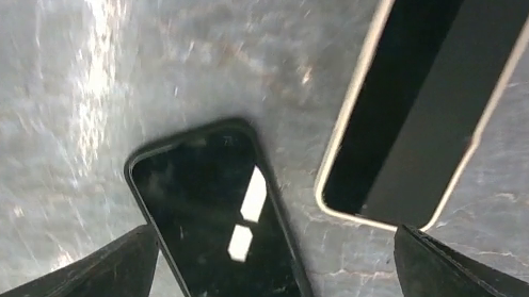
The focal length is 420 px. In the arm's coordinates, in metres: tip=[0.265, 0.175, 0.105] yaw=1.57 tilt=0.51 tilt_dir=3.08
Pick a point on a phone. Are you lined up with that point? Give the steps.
Phone: at (461, 6)
Spot straight below the gripper: (271, 154)
Gap right in the picture ≈ 0.094 m
Gap up in the picture ≈ 0.077 m
Picture right, in the arm's axes = (cos(yaw), sin(yaw)) = (cos(1.57), sin(1.57)) = (0.001, 1.000)
Picture up, in the arm's axes = (-sin(yaw), cos(yaw)) = (-1.000, 0.001)
Move = gap right · picture right + gap up · picture up = 0.094 · (0.001, 1.000) + 0.077 · (-1.000, 0.001) = (-0.077, 0.094) m
New position = tip + move = (0.265, 0.175) + (-0.077, 0.094) = (0.188, 0.269) m
Length of the move = √((-0.077)² + 0.094²) = 0.122 m
Lined up (within 0.02 m)? 0.122 ≥ 0.02, so no
